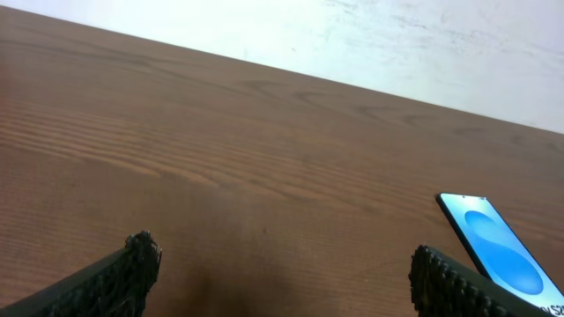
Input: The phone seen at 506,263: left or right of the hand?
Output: right
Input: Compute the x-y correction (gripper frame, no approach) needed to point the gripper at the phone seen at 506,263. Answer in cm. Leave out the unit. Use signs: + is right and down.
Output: 23.2, 15.6
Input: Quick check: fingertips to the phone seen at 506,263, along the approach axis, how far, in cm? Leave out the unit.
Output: 14.7
